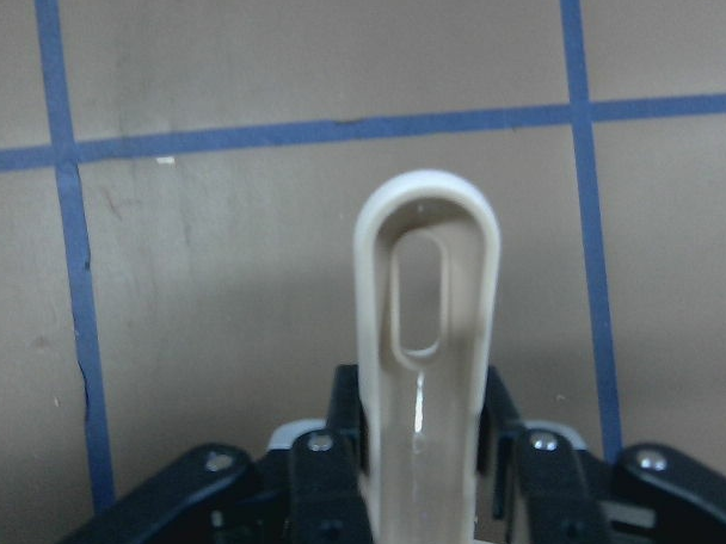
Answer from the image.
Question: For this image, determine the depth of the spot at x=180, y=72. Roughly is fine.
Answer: 26 cm.

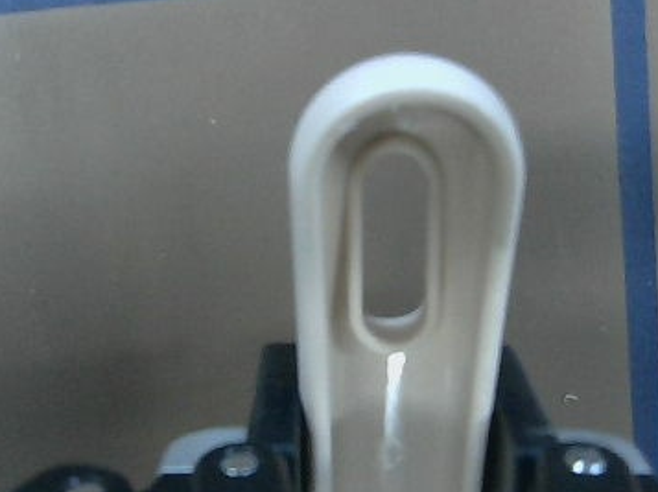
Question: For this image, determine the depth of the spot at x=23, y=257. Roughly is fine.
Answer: 24 cm.

